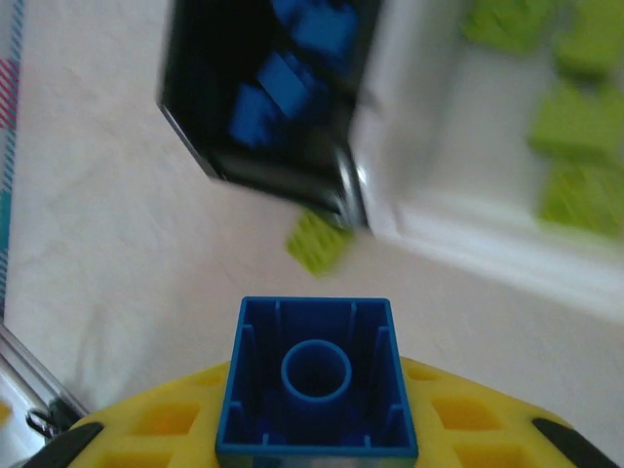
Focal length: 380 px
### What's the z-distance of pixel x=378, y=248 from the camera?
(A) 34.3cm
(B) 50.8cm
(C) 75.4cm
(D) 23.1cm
D

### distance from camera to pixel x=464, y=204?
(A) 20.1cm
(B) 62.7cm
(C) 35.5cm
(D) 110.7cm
A

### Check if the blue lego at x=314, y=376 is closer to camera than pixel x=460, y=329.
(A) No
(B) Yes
B

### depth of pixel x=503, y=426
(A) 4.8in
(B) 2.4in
B

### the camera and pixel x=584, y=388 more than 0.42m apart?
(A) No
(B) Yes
A

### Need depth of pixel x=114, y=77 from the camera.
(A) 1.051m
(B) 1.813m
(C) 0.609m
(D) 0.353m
D

